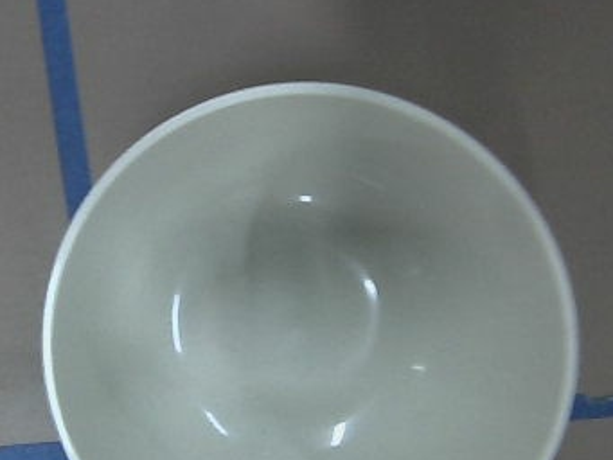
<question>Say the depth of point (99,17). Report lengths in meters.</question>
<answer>About 0.292m.</answer>
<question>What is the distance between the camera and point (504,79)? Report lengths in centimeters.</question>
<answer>Around 30.4cm.</answer>
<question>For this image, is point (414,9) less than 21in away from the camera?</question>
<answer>Yes.</answer>
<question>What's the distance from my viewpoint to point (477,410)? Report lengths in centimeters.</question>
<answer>27.2cm, roughly.</answer>
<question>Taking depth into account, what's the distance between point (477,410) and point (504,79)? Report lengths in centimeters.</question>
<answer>Straight line: 11.6cm.</answer>
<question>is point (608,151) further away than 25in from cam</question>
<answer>No.</answer>
